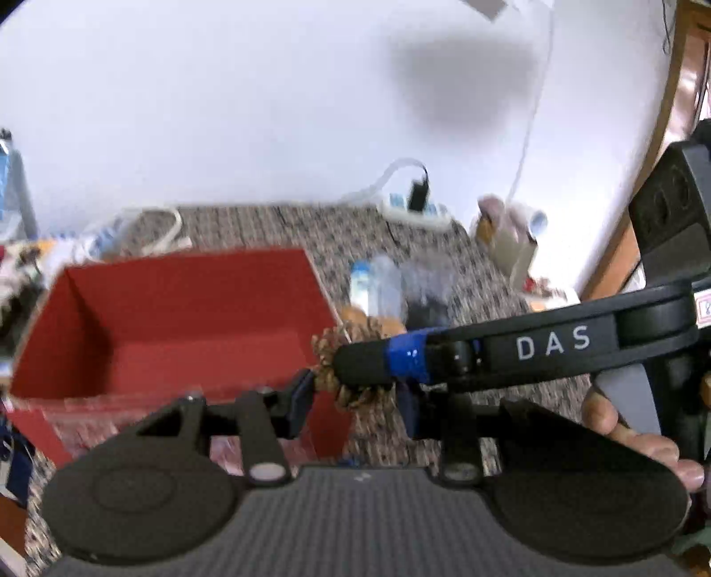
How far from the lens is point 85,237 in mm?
500

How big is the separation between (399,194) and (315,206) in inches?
8.51

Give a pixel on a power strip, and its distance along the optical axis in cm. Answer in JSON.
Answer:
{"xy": [414, 217], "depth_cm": 74.9}

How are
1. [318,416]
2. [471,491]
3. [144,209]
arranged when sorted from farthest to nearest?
[144,209], [318,416], [471,491]

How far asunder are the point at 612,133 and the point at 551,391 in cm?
104.0

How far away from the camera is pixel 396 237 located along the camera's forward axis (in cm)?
71.1

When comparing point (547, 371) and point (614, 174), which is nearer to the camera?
point (547, 371)

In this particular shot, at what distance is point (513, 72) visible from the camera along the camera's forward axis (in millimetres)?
652

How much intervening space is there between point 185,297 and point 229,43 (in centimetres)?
52.5

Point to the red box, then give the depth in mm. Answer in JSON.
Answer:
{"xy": [178, 320], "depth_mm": 360}

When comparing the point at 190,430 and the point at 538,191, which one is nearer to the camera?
the point at 190,430

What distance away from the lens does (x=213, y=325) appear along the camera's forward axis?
15.13 inches

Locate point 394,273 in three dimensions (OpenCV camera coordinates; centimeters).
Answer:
(4.6, -3.4, 53.8)

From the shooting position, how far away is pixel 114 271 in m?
0.292

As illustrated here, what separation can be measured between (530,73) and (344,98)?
0.518m

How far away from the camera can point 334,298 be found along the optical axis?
1.674 feet

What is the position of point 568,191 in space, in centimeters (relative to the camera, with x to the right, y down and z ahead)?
(70.8, -36.2, 96.3)

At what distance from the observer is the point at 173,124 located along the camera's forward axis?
21.49 inches

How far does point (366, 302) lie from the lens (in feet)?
1.556
